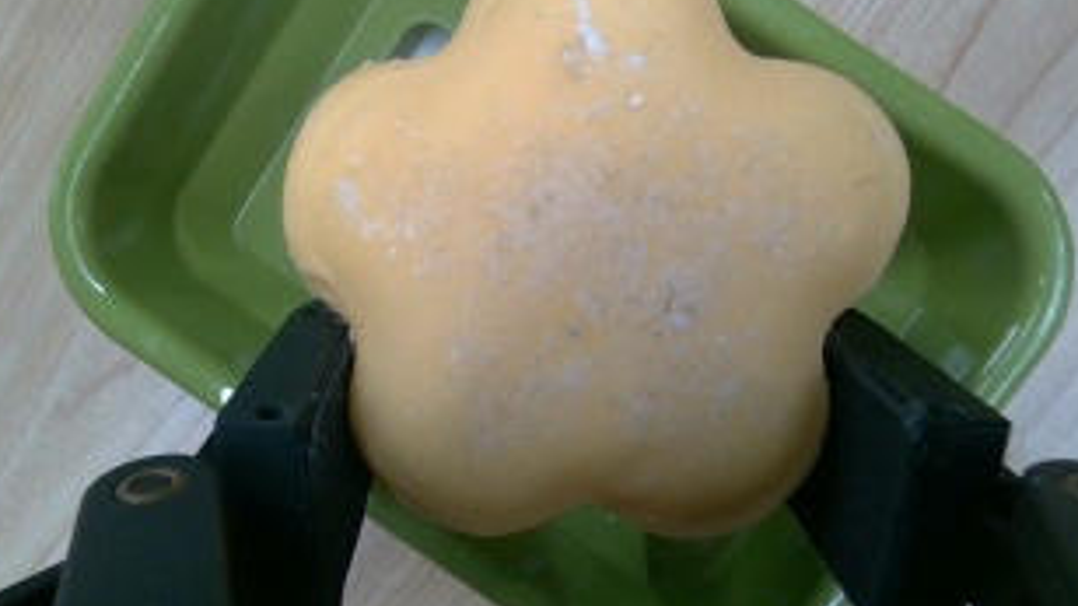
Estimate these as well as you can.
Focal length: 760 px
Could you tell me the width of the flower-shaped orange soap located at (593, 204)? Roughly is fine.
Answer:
2 in
